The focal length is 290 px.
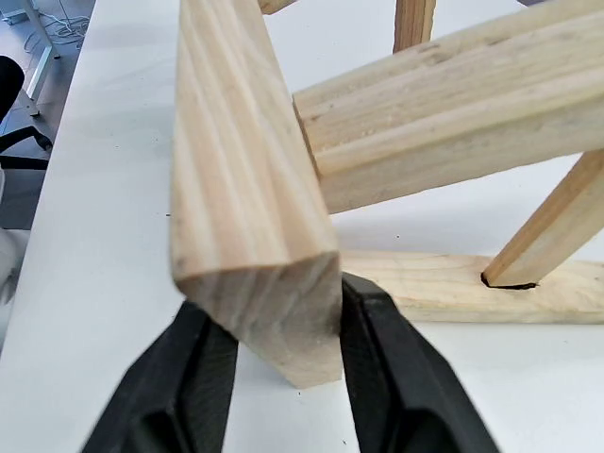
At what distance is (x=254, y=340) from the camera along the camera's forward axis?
0.255 ft

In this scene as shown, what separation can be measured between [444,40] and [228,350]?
105 millimetres

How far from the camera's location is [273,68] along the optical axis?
0.078 m

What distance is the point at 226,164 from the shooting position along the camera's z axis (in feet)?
0.211

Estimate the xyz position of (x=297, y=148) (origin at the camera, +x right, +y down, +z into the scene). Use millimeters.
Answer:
(0, -24, 66)

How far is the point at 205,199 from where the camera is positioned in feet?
0.199

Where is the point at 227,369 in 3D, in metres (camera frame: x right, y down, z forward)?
(-0.018, 0.031, 0.076)

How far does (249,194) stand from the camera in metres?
0.061

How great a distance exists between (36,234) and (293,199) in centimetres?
26.0

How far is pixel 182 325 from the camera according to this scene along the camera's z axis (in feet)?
0.220

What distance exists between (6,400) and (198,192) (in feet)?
0.653

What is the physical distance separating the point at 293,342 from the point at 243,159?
2.07 inches

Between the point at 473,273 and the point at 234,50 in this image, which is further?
the point at 473,273

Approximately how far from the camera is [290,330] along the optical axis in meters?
0.077

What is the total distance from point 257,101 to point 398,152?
0.038 meters

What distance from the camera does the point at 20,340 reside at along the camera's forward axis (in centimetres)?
17.6

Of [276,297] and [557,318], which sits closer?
[276,297]

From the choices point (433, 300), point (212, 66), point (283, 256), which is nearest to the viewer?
point (283, 256)

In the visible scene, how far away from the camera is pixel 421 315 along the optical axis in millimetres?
165

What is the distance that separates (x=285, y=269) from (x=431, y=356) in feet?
0.121

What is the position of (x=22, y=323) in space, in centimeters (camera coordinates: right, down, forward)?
(-17.8, 4.7, 18.2)

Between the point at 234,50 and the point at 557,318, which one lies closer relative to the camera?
the point at 234,50

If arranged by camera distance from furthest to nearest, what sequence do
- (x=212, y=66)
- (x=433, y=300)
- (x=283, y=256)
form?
(x=433, y=300), (x=212, y=66), (x=283, y=256)
